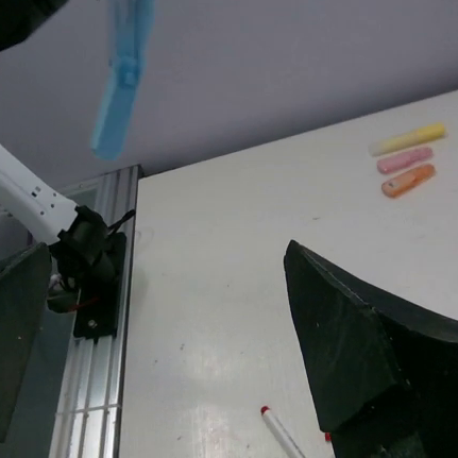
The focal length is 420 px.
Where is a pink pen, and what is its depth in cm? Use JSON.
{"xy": [402, 159], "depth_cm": 67.2}
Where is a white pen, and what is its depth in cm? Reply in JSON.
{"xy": [280, 431], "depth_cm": 45.3}
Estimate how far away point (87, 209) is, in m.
0.615
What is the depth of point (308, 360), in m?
0.121
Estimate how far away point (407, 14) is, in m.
0.696
